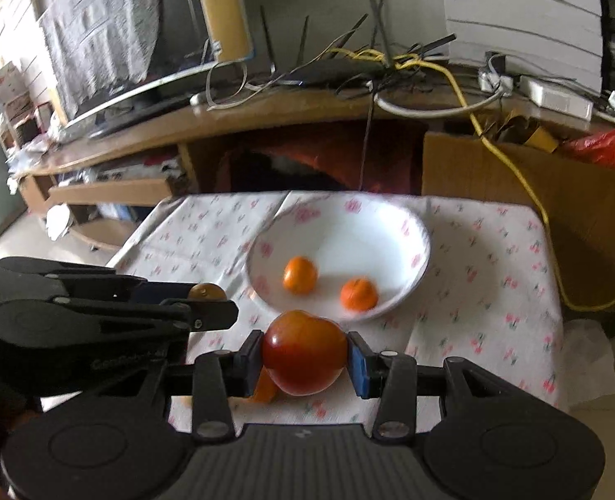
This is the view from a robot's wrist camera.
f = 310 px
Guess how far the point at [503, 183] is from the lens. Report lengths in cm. Around 31.7 cm.
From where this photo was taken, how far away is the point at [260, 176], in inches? Around 22.6 in.
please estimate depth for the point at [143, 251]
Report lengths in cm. Around 41.6 cm.
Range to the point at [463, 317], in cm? Around 24.1 cm.
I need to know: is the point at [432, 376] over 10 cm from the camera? No.
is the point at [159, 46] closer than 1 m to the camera Yes.
